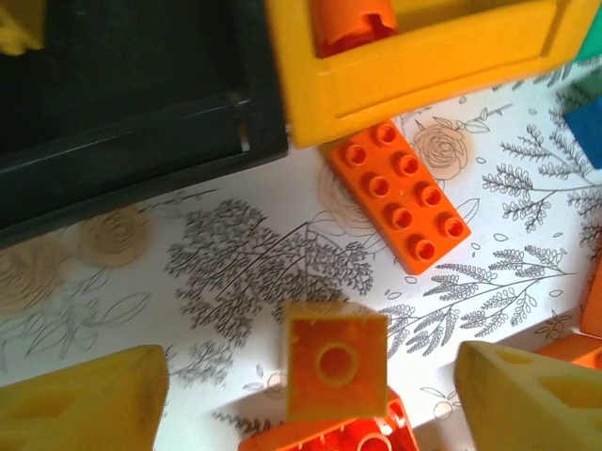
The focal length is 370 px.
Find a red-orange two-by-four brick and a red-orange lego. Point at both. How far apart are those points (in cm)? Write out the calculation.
Red-orange two-by-four brick: pixel (400, 197), depth ≈ 15.4 cm
Red-orange lego: pixel (329, 434), depth ≈ 13.5 cm
Offset across the image ≈ 9.5 cm
Depth offset = 15.4 - 13.5 = 1.9 cm
Distance = sqrt(offset across the image^2 + depth offset^2) = sqrt(9.5^2 + 1.9^2) = 9.7 cm
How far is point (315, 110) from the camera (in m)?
0.121
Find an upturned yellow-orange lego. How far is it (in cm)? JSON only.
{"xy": [334, 362], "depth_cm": 11.7}
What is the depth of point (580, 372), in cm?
7.1
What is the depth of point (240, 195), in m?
0.157
